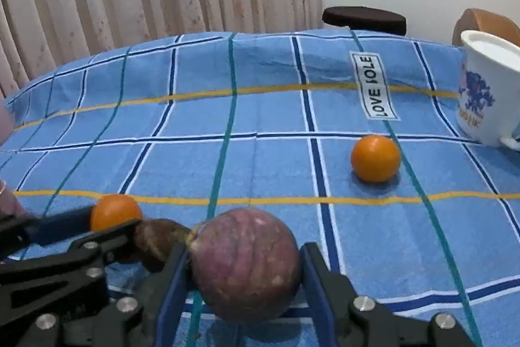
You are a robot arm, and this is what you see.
(1) Pushing the white printed mug in a straight line until it touches the purple fruit located at (245, 266): which way does the white printed mug travel in the camera's view, left or right?
Solution: left
(2) If you number the objects in this photo along a horizontal line so that the small round orange fruit located at (377, 157) gets a smaller number than the purple fruit located at (245, 266), do you start counting from the right or left?
Solution: right
(3) Would shifting the small round orange fruit located at (377, 157) to the right, in the camera's view, reduce its clearance from the white printed mug?
Solution: yes
(4) In a depth map where nearer surfaces are rendered brighter, which of the purple fruit located at (245, 266) or the white printed mug would appear brighter?
Solution: the purple fruit
(5) Taking the top-left corner as the origin, which would have the maximum y pixel coordinate, the small round orange fruit located at (377, 157) or the purple fruit located at (245, 266)?
Solution: the purple fruit
